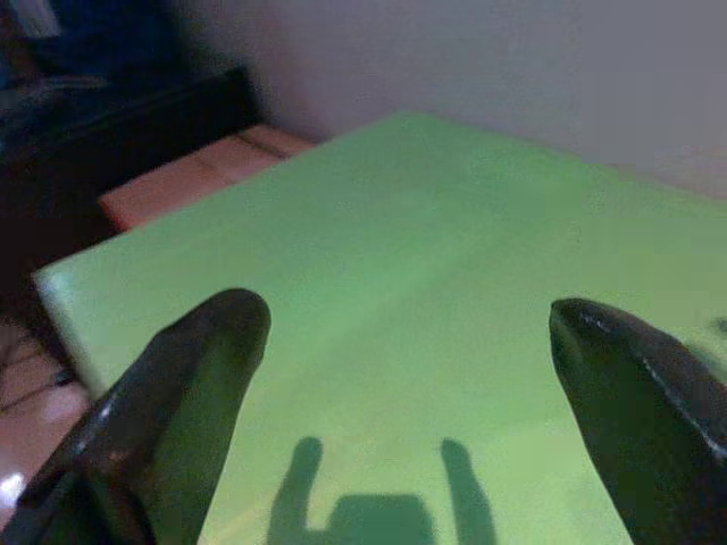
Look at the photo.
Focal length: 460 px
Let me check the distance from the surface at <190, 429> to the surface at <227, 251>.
about 370 millimeters

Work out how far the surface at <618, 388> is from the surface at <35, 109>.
about 964 millimeters

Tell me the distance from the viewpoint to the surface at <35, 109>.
about 767 millimeters

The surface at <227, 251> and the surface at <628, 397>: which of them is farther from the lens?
the surface at <227, 251>

